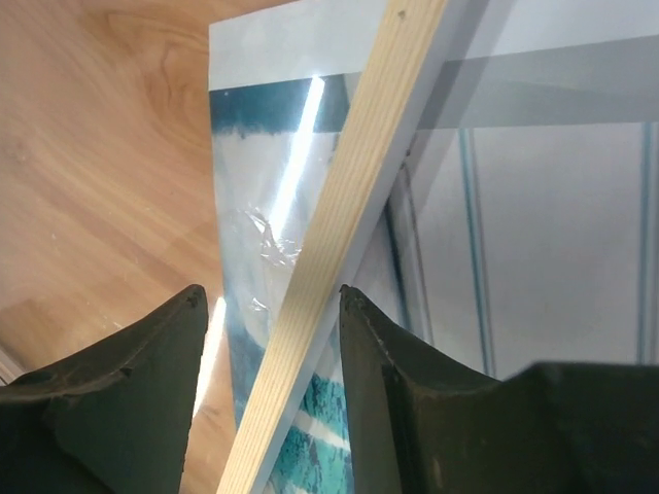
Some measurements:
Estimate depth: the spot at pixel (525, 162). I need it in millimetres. 128 millimetres.
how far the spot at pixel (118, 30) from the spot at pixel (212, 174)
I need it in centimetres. 8.4 centimetres.
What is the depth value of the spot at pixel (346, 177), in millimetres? 142 millimetres.
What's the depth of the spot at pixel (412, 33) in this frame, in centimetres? 12.0 centimetres.
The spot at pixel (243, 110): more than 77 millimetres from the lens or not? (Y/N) Y.
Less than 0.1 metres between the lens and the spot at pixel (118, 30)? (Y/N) N.
